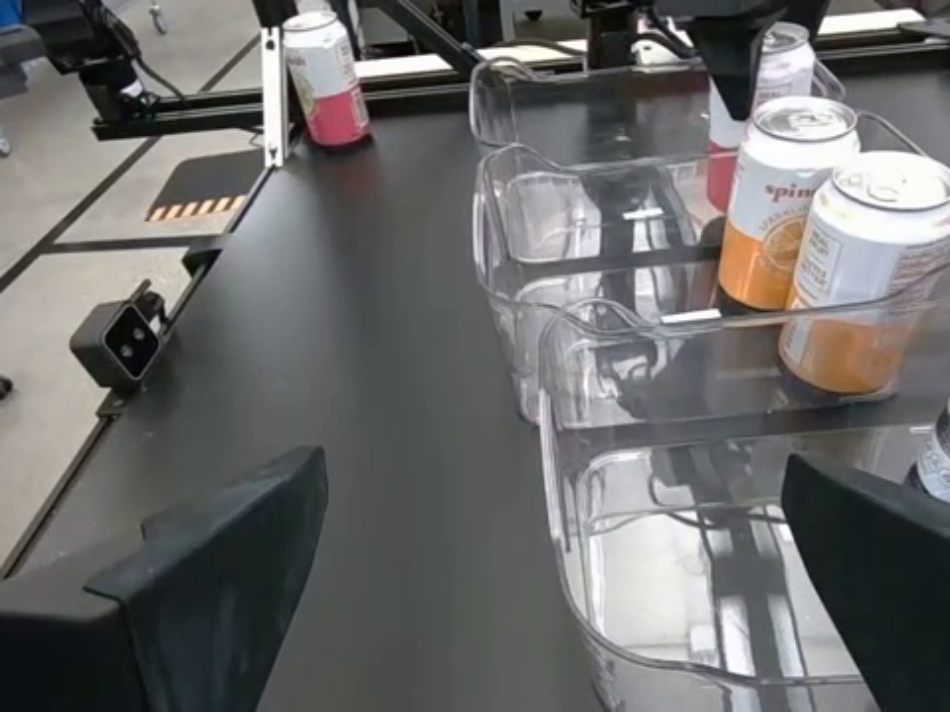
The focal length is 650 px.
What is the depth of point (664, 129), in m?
0.647
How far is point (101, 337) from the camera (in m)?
0.423
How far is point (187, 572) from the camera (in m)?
0.067
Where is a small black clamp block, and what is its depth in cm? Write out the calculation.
Pixel: (113, 345)
Edges: (100, 304), (149, 366)
Size in pixels = sqrt((149 - 100)^2 + (366 - 304)^2) = 79 px
Physical size ≈ 5.3 cm
Distance = focal length * physical size / size in pixels = 650 * 5.3 / 79 = 43.6 cm
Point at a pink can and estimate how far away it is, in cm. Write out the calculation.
Pixel: (317, 40)
Edges: (295, 86), (354, 71)
Size in pixels = sqrt((354 - 295)^2 + (86 - 71)^2) = 61 px
Physical size ≈ 6.5 cm
Distance = focal length * physical size / size in pixels = 650 * 6.5 / 61 = 69.3 cm
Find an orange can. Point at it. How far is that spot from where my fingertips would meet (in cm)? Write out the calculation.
Where the fingertips would meet: at (559, 468), depth ≈ 10.9 cm
Orange can: at (800, 139), depth ≈ 34.8 cm
Ahead = object depth - fingertip depth = 34.8 - 10.9 = 23.9 cm
Right of the fingertips ≈ 15.5 cm
Down from the fingertips ≈ -13.8 cm
Distance = sqrt(ahead^2 + right^2 + down^2) = sqrt(23.9^2 + 15.5^2 + (-13.8)^2) = 31.7 cm
